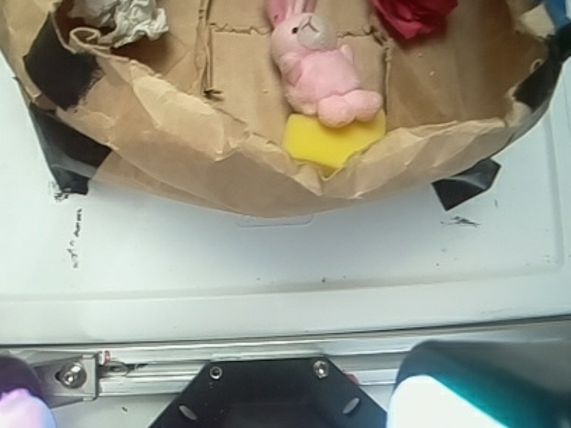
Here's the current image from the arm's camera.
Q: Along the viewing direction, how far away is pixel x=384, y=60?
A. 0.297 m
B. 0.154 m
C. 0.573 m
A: A
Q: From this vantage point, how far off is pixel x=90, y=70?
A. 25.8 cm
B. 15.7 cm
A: B
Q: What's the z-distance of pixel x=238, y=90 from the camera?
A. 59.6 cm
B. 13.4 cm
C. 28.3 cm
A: C
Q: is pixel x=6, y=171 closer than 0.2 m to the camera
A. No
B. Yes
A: A
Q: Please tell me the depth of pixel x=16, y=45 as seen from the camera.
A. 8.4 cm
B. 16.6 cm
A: B
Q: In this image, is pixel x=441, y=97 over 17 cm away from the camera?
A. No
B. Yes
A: B
